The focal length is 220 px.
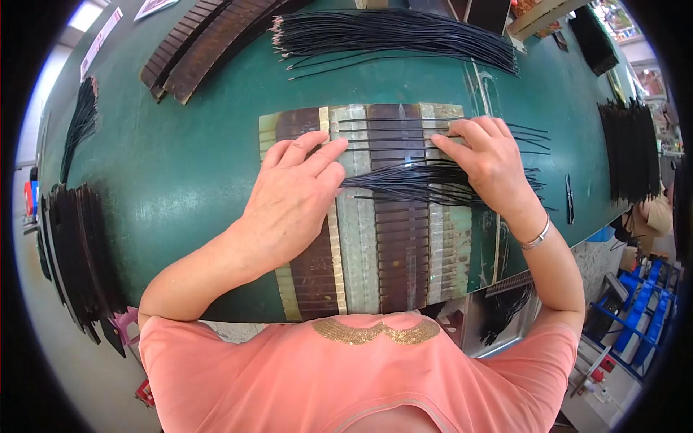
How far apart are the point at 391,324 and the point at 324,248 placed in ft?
0.41

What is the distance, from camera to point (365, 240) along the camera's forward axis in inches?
10.36

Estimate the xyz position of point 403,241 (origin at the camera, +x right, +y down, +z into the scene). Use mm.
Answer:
(62, 37, 265)

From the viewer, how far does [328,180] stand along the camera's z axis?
195mm

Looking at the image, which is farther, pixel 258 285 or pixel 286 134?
pixel 258 285

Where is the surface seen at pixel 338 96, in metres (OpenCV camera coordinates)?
(-0.016, -0.138, 0.245)

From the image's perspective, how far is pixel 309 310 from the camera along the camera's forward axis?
26.9cm

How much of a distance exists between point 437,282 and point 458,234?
0.07 meters

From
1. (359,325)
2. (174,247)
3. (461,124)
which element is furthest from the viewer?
(174,247)

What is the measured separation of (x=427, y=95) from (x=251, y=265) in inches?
11.06

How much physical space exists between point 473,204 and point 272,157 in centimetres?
25.1

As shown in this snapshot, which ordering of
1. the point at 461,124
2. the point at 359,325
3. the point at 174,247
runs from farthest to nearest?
the point at 174,247 → the point at 359,325 → the point at 461,124

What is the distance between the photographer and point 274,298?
27.0 centimetres

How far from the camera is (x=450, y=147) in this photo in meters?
0.22

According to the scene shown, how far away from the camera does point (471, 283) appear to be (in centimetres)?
28.5

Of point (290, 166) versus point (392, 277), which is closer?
point (290, 166)

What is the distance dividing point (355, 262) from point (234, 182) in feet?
0.60

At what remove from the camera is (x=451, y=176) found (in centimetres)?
25.7

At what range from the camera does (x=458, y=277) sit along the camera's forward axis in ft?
0.91

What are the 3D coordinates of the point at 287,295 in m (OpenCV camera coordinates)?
(-0.084, 0.112, 0.267)

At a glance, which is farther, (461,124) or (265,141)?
(265,141)

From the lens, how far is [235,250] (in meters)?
0.18

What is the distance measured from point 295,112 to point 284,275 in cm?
20.0
